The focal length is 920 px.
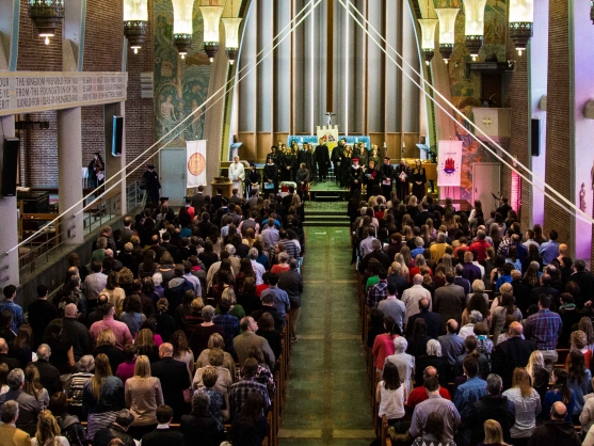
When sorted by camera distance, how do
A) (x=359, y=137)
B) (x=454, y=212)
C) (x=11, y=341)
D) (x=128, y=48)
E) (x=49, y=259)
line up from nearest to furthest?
(x=11, y=341) → (x=49, y=259) → (x=454, y=212) → (x=128, y=48) → (x=359, y=137)

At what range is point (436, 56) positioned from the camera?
24325 mm

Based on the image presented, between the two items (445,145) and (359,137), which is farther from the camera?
(359,137)

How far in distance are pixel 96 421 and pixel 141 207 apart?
588 inches

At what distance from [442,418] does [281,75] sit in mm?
23141

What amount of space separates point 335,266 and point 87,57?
697cm

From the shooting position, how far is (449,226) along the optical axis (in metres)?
15.9

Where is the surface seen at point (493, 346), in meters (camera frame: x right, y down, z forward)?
(1.97, 1.23, 9.36)

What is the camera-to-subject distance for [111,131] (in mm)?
20734

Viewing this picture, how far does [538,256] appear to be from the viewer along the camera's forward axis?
44.2ft

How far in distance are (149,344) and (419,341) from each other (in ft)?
9.55

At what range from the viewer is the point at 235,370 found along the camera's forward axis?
8542mm

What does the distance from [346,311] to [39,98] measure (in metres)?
5.82

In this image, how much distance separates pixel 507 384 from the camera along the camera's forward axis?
28.7 feet

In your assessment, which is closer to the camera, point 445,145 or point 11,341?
point 11,341

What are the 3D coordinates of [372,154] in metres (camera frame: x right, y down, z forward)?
(2.10, -1.91, 25.49)

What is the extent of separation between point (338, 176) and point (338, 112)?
4.68 metres

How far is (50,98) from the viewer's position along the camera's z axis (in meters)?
14.3

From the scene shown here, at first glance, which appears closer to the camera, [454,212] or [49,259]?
[49,259]

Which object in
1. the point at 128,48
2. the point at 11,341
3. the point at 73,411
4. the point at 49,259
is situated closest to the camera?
the point at 73,411

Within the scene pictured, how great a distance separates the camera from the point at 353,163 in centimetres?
2342

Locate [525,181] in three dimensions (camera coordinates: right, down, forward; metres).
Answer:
(5.02, -0.91, 20.18)

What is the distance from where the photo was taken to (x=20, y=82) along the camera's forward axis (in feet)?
42.0
